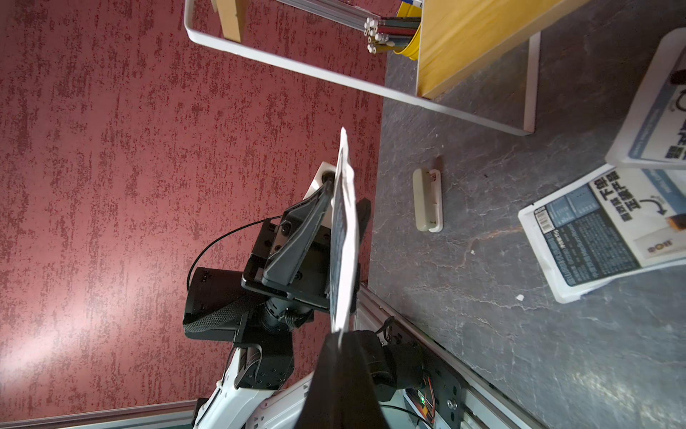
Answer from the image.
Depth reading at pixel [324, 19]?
69.1 cm
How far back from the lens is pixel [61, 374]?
53.1 cm
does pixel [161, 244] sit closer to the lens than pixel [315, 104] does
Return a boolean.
True
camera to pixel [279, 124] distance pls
65.8 cm
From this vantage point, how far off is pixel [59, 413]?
53.2 cm
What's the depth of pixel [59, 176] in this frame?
52.0 cm
